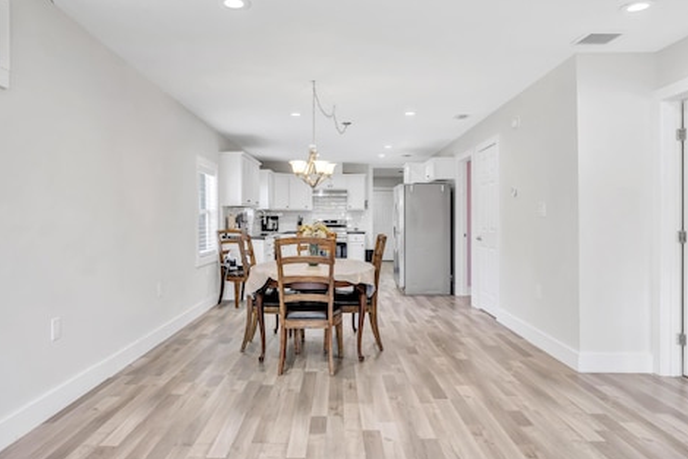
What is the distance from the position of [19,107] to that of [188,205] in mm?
2685

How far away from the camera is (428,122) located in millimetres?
5630

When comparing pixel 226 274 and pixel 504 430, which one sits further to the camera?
pixel 226 274

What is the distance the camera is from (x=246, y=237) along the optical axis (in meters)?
3.99

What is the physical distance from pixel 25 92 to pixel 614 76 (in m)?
3.92

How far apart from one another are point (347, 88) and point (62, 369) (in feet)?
10.3

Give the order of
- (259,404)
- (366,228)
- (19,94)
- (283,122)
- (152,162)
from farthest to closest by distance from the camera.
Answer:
(366,228), (283,122), (152,162), (259,404), (19,94)

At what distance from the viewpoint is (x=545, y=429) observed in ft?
8.07

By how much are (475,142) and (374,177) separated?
5421mm

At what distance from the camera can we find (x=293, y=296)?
3337mm

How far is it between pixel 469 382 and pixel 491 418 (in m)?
0.59

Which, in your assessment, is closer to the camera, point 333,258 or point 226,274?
point 333,258

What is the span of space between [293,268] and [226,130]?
300 cm

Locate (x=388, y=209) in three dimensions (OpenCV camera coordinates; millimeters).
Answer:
(1155, -527, 11531)

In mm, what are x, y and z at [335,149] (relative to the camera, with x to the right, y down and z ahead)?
(-147, -1412, 7742)

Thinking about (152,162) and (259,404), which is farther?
(152,162)

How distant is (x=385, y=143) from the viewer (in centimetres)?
725

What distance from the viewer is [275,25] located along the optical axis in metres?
2.77

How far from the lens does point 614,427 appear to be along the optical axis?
8.17ft

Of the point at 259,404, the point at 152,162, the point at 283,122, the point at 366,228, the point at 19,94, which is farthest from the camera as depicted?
the point at 366,228

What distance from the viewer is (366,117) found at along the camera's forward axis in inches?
211

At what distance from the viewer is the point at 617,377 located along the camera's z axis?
130 inches

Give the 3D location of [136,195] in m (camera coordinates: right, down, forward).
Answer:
(-1.73, -0.29, 3.65)
